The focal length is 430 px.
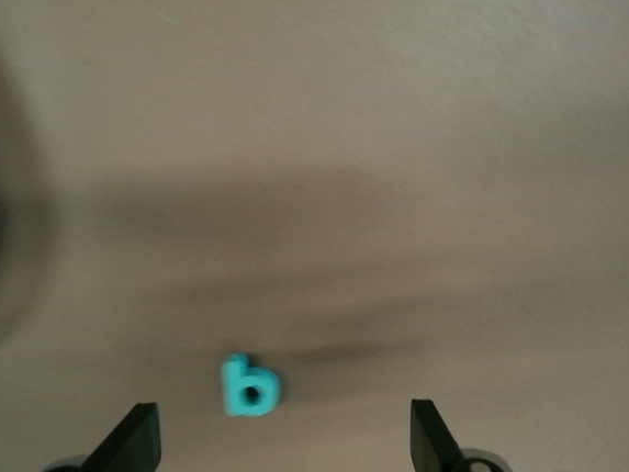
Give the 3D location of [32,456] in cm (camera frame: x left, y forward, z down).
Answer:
(15.4, 22.7, 12.0)

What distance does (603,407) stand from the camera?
0.219m

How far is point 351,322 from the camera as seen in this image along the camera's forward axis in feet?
0.672

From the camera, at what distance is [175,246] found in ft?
0.637

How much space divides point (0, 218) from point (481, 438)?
26.0cm

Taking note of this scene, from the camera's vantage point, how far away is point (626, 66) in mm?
174

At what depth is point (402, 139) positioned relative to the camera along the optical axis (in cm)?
18.1

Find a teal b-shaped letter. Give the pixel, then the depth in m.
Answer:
(249,388), 0.213 m

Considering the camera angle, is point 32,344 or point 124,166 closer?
point 124,166

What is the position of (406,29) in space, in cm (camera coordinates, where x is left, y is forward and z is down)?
(-3.6, 17.0, -8.2)

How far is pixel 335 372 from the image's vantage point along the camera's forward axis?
8.37 inches

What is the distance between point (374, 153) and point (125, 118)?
4.17 inches

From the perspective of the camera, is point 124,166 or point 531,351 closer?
point 124,166

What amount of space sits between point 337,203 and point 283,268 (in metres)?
0.039

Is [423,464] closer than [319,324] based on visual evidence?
Yes

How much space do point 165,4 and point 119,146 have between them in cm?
6.0

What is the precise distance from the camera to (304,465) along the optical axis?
22.9cm

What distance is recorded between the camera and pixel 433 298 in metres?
0.201
